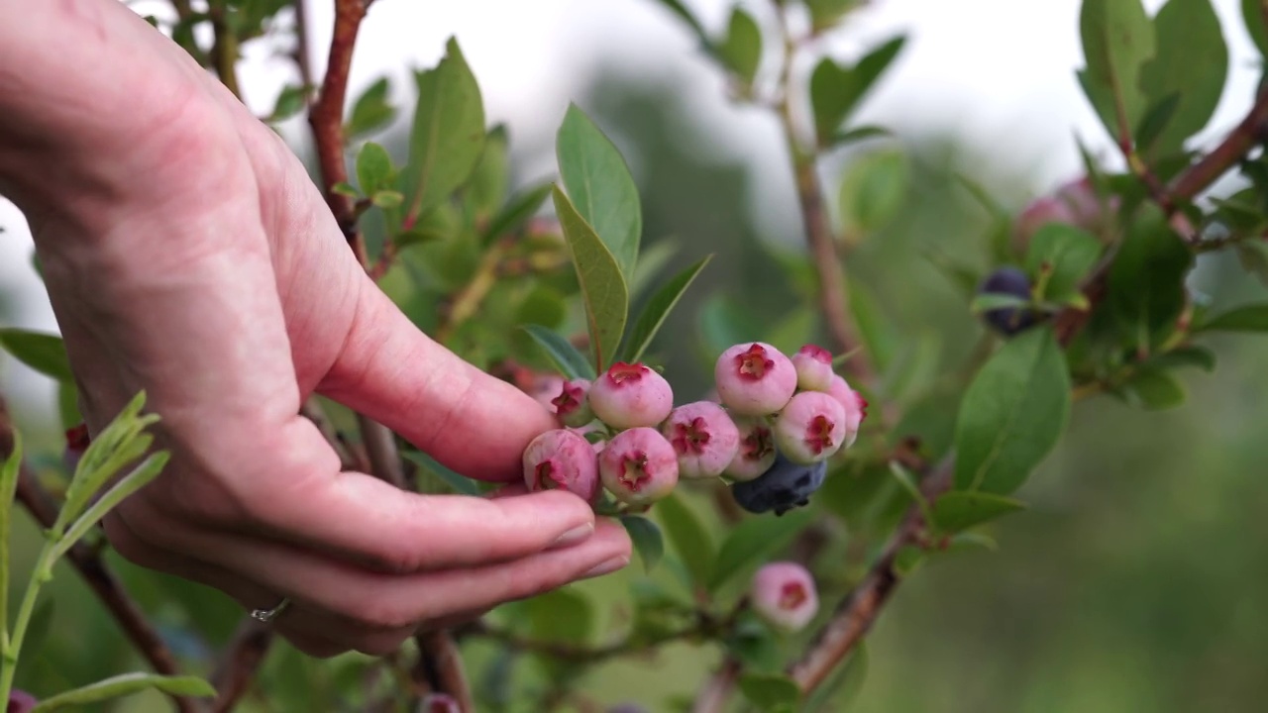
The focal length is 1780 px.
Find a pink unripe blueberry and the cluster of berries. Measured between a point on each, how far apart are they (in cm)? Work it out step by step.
Pink unripe blueberry: pixel (630, 396), depth: about 26.6 cm
Cluster of berries: pixel (701, 436), depth: about 26.9 cm
Difference across the image: about 1.2 cm
Depth difference = 26.9 - 26.6 = 0.3 cm
Total distance = sqrt(difference across the image^2 + depth difference^2) = sqrt(1.2^2 + 0.3^2) = 1.2 cm
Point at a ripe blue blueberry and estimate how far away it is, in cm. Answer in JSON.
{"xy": [780, 486], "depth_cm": 28.5}
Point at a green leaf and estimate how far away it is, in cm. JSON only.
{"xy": [594, 283], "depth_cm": 28.1}
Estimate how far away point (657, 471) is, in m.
0.261
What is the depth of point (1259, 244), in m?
0.340
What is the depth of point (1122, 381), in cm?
37.6
